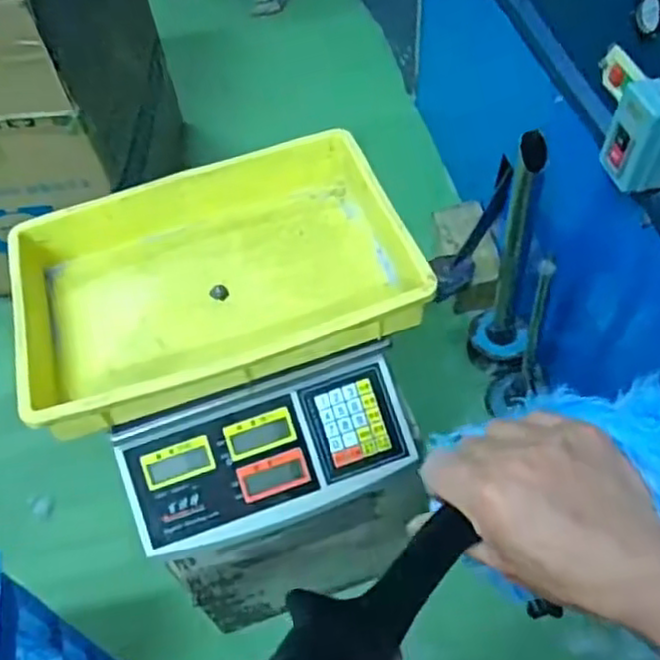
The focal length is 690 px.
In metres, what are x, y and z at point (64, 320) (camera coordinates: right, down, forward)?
(-0.261, -0.010, 0.670)

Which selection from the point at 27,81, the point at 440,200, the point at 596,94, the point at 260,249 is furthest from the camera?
the point at 440,200

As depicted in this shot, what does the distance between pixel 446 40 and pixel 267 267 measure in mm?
932

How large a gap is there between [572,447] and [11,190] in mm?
996

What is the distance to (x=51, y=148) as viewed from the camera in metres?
1.061

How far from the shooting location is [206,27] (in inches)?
77.17

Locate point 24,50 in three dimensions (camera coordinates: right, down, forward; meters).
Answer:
(-0.452, -0.413, 0.991)

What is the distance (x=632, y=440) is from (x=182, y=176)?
49.9 cm

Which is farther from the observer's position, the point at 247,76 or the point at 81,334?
the point at 247,76

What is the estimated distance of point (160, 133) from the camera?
1404 mm

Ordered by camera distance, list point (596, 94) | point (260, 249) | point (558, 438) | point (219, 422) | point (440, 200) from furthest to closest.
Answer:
1. point (440, 200)
2. point (596, 94)
3. point (260, 249)
4. point (219, 422)
5. point (558, 438)

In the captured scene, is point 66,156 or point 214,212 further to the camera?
point 66,156

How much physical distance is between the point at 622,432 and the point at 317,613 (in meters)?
0.195

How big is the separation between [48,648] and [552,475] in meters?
0.580

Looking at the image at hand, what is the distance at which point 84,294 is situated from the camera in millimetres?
678

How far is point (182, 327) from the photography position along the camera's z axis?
25.68 inches

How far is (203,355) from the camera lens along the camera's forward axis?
2.067 ft

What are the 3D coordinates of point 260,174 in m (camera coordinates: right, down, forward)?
(-0.073, -0.163, 0.717)

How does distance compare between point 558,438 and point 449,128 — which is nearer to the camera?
point 558,438

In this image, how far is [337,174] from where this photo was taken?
29.12 inches

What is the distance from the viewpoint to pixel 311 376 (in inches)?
25.23

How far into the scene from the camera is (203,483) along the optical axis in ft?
2.053

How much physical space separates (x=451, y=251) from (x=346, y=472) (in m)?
0.719
